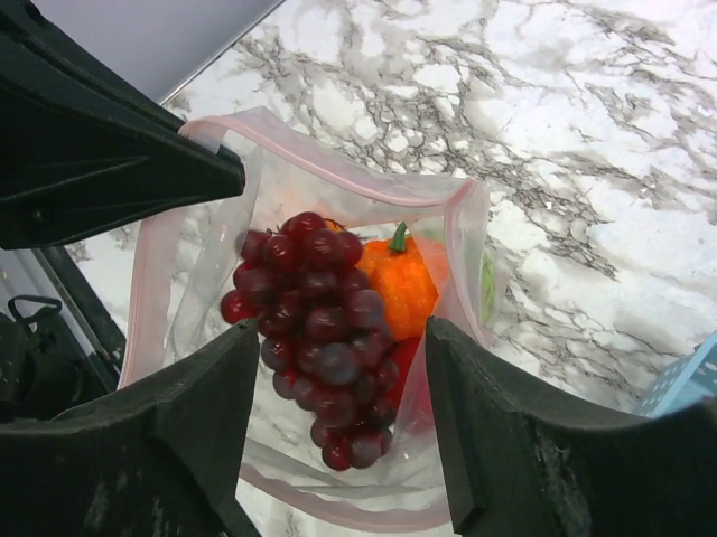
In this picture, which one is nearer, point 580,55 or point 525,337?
point 525,337

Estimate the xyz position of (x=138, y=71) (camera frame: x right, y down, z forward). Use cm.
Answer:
(-30.0, -27.0, 58.3)

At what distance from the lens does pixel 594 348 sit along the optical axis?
37.1 centimetres

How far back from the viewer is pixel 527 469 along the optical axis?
0.064 m

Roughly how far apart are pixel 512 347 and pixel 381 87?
332mm

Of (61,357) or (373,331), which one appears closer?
(373,331)

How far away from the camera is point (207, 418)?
0.096m

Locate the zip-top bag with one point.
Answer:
[213,235]

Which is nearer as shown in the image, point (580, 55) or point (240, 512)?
point (240, 512)

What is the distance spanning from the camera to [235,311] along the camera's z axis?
0.221 meters

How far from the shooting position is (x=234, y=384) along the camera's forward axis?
117mm

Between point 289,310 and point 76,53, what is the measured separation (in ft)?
0.441

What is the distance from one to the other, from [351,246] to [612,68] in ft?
1.360

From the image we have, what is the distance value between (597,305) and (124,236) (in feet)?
1.678

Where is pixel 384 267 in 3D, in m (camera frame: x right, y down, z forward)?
(0.014, -0.002, 0.265)

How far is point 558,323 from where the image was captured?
0.384 metres

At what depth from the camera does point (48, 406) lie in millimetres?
414

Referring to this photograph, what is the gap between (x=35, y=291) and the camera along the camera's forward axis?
0.514 m
